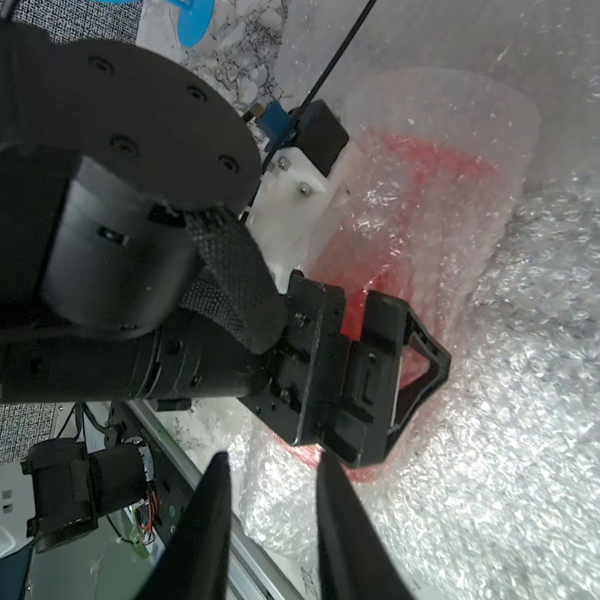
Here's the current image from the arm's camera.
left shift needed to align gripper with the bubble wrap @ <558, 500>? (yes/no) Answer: No
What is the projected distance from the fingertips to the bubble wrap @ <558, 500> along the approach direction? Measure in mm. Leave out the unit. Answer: 71
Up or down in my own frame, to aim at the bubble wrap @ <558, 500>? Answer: down
